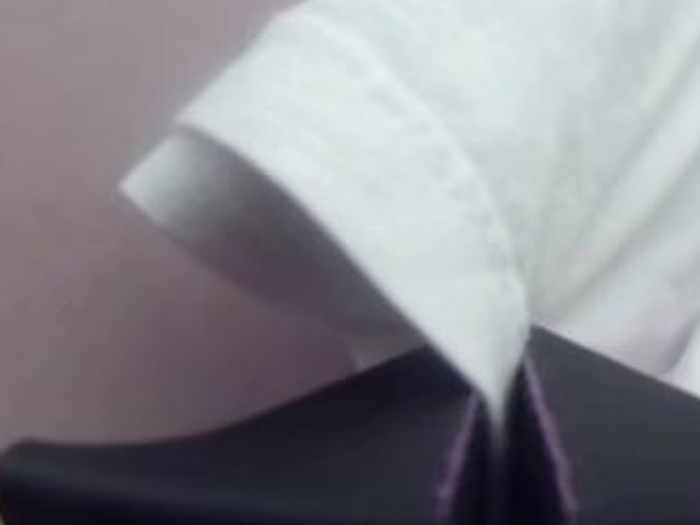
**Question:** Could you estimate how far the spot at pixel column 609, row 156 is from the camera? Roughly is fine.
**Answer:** About 0.15m from the camera.

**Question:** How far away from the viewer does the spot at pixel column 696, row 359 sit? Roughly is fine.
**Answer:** 0.17m or so.

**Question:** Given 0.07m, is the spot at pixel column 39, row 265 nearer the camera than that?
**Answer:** Nope

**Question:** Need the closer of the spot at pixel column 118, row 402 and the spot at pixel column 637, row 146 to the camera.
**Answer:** Pretty sure it's the spot at pixel column 118, row 402.

